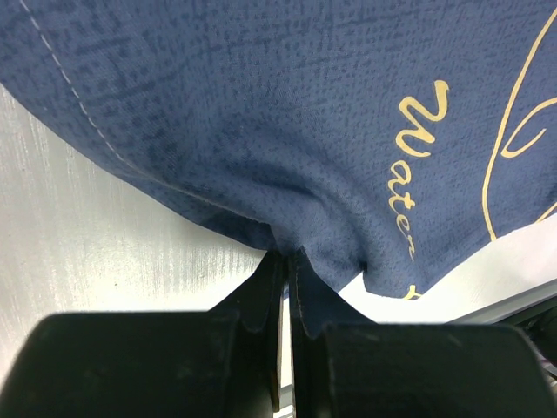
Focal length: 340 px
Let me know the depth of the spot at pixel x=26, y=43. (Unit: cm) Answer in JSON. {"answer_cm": 7.4}
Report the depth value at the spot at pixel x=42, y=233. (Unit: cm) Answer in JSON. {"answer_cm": 9.9}
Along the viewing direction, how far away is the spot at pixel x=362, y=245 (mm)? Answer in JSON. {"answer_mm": 163}
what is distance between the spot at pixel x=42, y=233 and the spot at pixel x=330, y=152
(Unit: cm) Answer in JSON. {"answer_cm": 9.8}
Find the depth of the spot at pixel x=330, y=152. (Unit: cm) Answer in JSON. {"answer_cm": 13.0}
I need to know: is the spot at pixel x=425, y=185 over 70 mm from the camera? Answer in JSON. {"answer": true}
